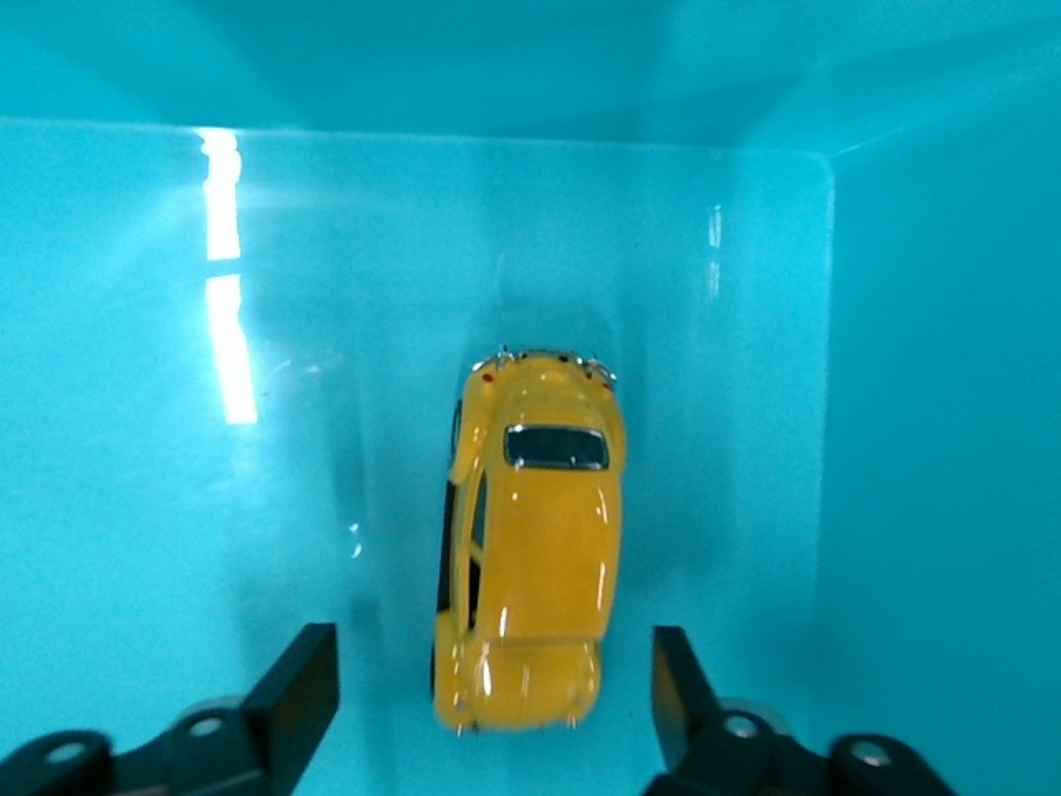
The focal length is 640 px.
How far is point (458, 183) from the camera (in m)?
0.171
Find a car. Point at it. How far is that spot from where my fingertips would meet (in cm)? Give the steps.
Where the fingertips would meet: pixel (495, 648), depth ≈ 16.4 cm
Car: pixel (531, 539), depth ≈ 14.9 cm
Ahead = object depth - fingertip depth = 14.9 - 16.4 = -1.5 cm
Right of the fingertips ≈ 0.9 cm
Down from the fingertips ≈ -3.1 cm
Distance = sqrt(ahead^2 + right^2 + down^2) = sqrt((-1.5)^2 + 0.9^2 + (-3.1)^2) = 3.6 cm
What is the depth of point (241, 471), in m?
0.172
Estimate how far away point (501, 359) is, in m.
0.166
